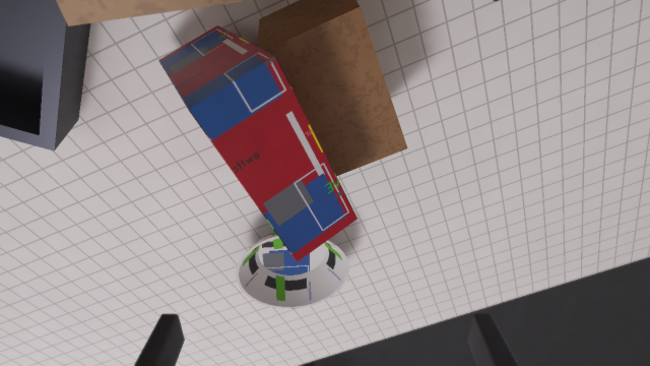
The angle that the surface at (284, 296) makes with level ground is 57 deg.
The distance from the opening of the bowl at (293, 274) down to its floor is 22 millimeters.
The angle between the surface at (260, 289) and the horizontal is 57 deg.
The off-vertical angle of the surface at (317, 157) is 68 deg.
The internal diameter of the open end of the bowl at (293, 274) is 85 millimeters.
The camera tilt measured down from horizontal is 52 deg.
